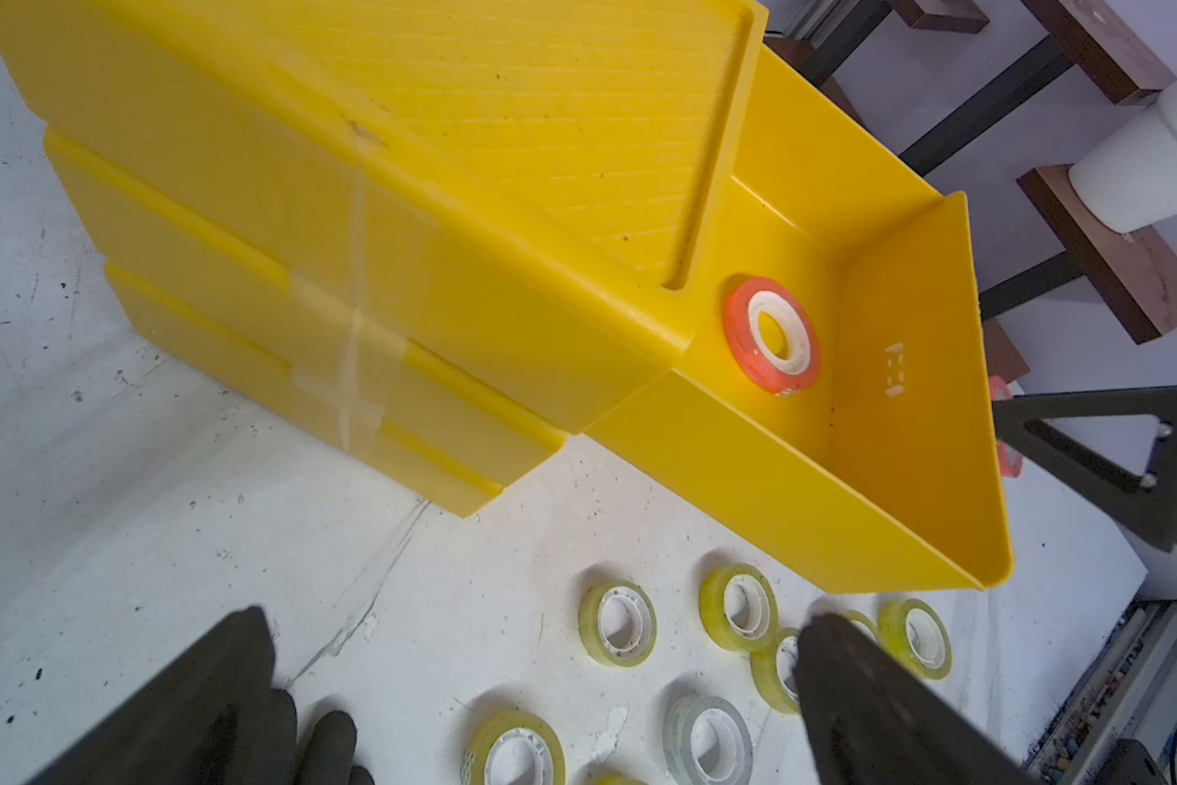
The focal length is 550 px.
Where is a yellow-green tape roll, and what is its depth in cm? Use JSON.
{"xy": [915, 637], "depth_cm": 39.1}
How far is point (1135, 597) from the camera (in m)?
0.557
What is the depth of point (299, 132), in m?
0.130
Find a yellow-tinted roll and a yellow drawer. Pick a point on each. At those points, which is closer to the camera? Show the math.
Yellow-tinted roll: pixel (513, 732), depth ≈ 27.3 cm
Yellow drawer: pixel (155, 235), depth ≈ 19.2 cm
Compare the depths: 19.2 < 27.3
Closer: yellow drawer
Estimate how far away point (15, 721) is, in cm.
22.4
